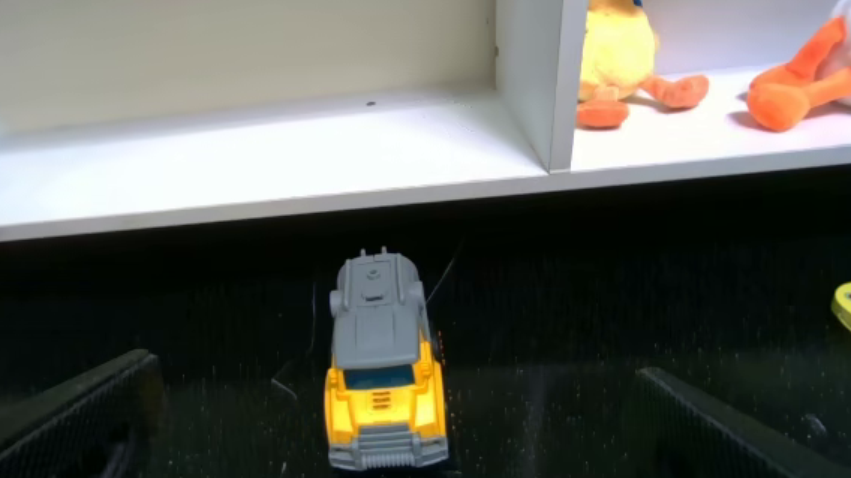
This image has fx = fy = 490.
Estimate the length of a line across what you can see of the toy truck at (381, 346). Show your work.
True size: about 10.8 cm
Edge pixels: (376, 255), (388, 466)
Size in pixels = sqrt((388 - 376)^2 + (466 - 255)^2) = 211 px
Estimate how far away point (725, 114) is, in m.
0.320
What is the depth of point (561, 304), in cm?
32.4
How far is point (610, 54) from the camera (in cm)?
33.0
